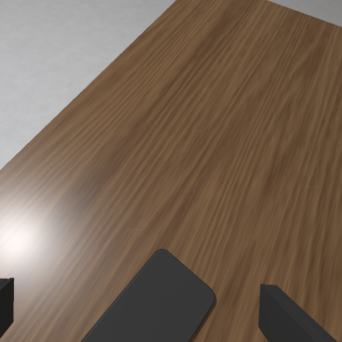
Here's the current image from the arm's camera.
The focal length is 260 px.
1. please estimate depth for the phone near x=156, y=305
23.5 cm
2. Please identify which of the spot at pixel x=229, y=173 and the spot at pixel x=31, y=34 is nearest the camera.
The spot at pixel x=229, y=173
3. Let me know the depth of the spot at pixel x=162, y=323.
22.9 cm
4. Measure how far the spot at pixel x=162, y=323 and the phone near x=156, y=305 are from each other.
1.5 cm
5. Verify: the spot at pixel x=108, y=138 has smaller depth from the camera than the spot at pixel x=45, y=223. Write 1 for yes and 0 for no.
0
